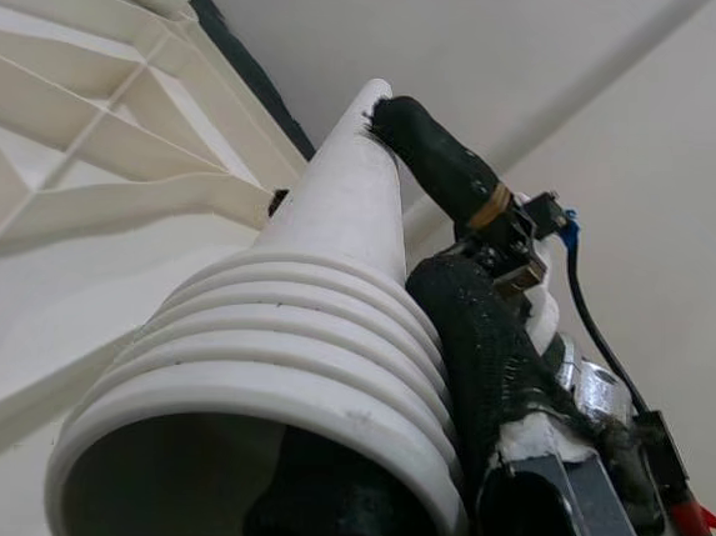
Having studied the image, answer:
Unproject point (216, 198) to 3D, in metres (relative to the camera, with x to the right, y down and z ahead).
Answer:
(-0.094, -0.047, 0.347)

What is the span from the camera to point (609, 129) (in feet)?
2.004

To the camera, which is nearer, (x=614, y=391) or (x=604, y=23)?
(x=614, y=391)

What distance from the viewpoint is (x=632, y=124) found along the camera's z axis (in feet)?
1.977

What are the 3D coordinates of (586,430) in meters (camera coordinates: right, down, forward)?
(0.027, 0.019, 0.060)

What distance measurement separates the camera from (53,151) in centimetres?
26.5

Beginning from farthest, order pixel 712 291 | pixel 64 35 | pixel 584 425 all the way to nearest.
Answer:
pixel 712 291 > pixel 64 35 > pixel 584 425

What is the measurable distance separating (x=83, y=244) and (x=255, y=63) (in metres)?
0.581

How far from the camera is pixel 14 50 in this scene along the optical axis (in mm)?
272

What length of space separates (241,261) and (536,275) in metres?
0.166

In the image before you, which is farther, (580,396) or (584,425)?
(580,396)

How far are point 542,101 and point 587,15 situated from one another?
0.112 m

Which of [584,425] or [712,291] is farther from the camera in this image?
[712,291]

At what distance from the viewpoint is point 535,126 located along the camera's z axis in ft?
2.091

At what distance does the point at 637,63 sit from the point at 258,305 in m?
0.681

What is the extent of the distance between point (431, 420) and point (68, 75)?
1.104 feet

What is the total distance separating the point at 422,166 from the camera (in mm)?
192

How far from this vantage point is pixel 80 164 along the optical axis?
277mm

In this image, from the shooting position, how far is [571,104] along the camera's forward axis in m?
0.622

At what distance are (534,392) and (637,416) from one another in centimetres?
24.5

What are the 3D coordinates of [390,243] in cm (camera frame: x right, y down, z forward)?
(0.7, -0.5, 10.7)

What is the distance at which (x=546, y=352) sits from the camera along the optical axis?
0.249 meters

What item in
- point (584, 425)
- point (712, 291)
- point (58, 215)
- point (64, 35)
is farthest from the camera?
point (712, 291)
